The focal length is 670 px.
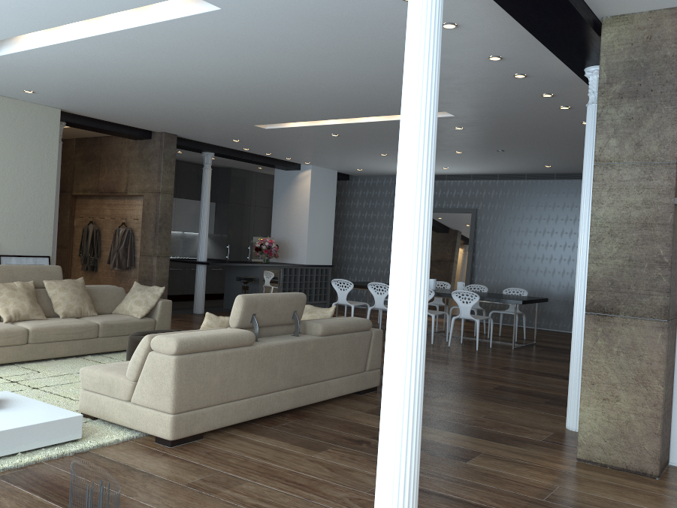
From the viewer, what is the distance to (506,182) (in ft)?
43.4

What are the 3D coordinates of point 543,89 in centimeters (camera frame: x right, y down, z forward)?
(200, -161, 644)

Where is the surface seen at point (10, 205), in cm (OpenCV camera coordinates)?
(-421, -62, 861)

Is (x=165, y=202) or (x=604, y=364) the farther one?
(x=165, y=202)

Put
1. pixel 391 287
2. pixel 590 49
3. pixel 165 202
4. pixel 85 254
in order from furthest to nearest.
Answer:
pixel 85 254 → pixel 165 202 → pixel 590 49 → pixel 391 287

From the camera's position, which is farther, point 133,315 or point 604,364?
point 133,315

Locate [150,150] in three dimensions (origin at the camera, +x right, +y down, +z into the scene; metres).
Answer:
(-3.02, -1.66, 10.73)

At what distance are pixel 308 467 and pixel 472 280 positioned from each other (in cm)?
1000

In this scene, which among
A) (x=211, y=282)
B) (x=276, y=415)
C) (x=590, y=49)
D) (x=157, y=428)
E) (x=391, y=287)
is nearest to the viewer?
(x=391, y=287)

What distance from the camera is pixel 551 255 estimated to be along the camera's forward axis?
41.6ft

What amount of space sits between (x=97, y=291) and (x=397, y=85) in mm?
4231

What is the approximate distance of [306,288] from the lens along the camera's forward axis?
14.0 m

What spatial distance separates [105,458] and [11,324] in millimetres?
3298

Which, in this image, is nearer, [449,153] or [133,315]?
[133,315]

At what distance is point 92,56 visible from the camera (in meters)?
6.28

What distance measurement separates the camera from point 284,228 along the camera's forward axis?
14.1 metres

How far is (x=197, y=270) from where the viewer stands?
11969mm

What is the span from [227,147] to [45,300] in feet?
18.1

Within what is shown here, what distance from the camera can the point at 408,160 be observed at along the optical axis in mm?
2835

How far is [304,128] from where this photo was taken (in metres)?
9.43

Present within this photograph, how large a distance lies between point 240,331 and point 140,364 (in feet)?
2.37

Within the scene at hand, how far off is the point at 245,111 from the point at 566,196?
22.5 feet

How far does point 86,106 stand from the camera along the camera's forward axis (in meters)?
8.80
